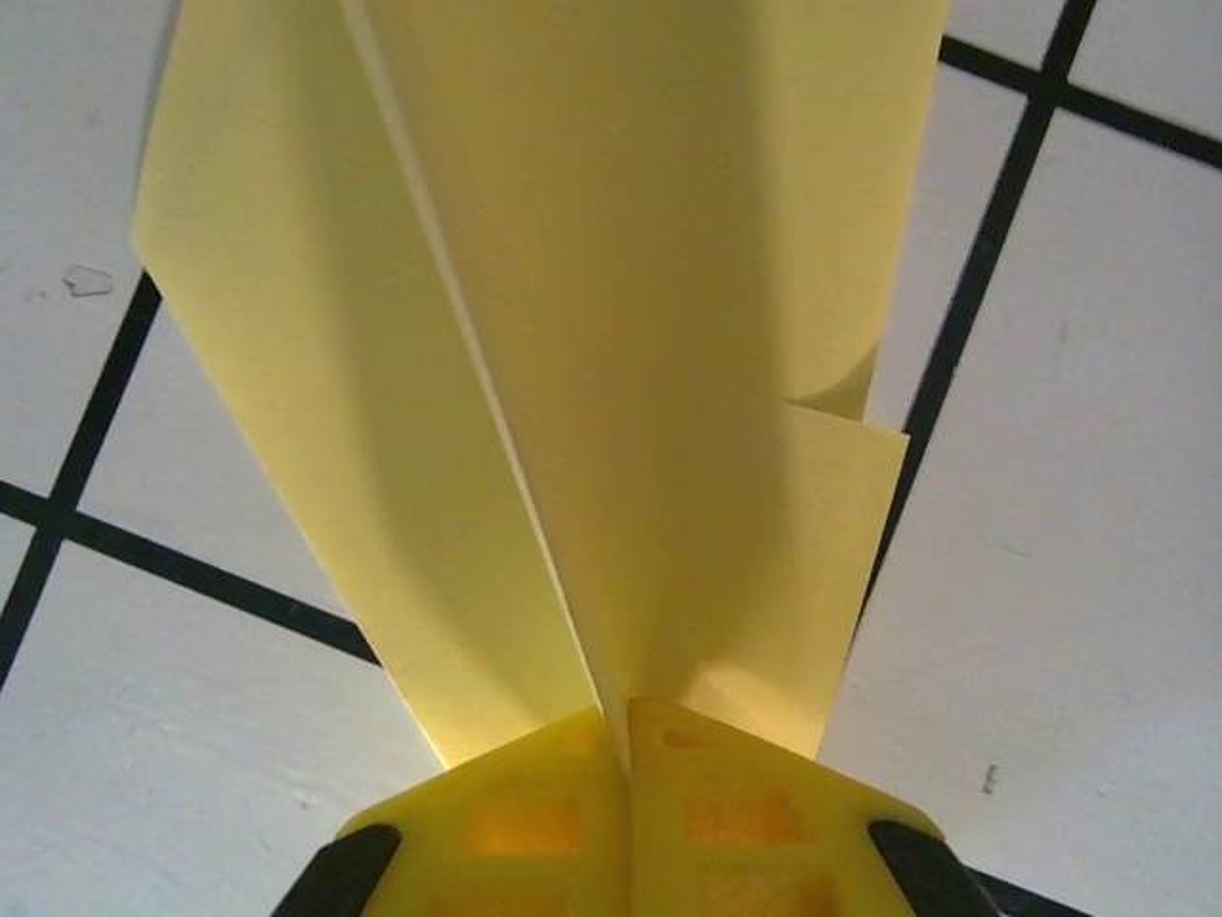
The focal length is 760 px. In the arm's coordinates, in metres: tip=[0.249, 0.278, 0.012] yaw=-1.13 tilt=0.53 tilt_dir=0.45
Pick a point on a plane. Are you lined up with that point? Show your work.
Plane: at (632, 344)
Where the gripper would land: (627, 743)
Error right in the picture ~ 0.002 m
Error up in the picture ~ 0.049 m
Picture right, in the arm's axes = (cos(yaw), sin(yaw)) = (cos(-1.13), sin(-1.13)) = (0.427, -0.904)
Picture up, in the arm's axes = (-sin(yaw), cos(yaw)) = (0.904, 0.427)
Move = error right * picture right + error up * picture up = 0.002 * (0.427, -0.904) + 0.049 * (0.904, 0.427) = (0.045, 0.019) m
Target = tip + move = (0.249, 0.278) + (0.045, 0.019) = (0.294, 0.297) m
Length of the move = sqrt(0.045**2 + 0.019**2) = 0.049 m
Lined up (within 0.02 m)? 0.049 >= 0.02, so no
